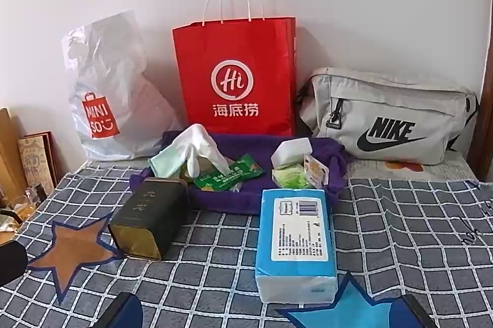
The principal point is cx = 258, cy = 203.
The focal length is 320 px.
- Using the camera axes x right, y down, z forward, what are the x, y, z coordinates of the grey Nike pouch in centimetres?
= (26.5, -17.9, 56.5)
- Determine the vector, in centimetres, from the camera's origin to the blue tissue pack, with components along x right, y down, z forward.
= (3.2, 6.3, 34.2)
